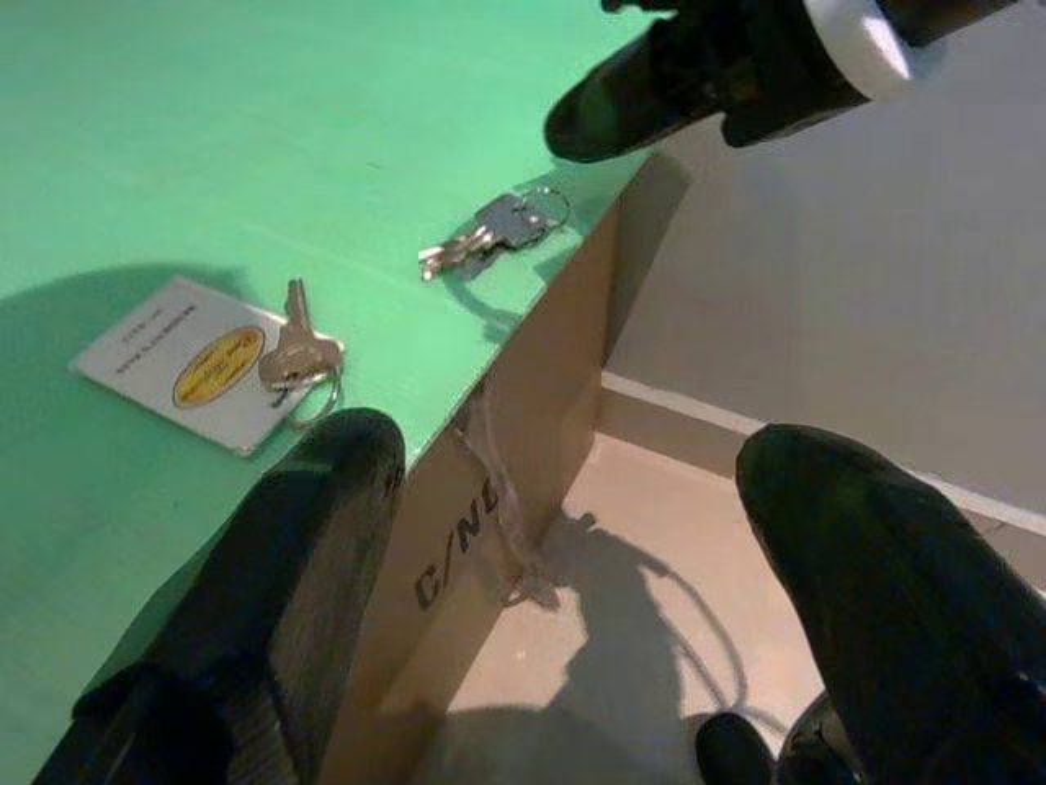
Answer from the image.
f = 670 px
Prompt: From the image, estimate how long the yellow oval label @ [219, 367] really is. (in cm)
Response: About 4 cm

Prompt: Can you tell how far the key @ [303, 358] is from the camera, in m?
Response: About 0.23 m

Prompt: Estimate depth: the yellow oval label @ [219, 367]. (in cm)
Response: About 23 cm

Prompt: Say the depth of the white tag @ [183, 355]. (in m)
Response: About 0.23 m

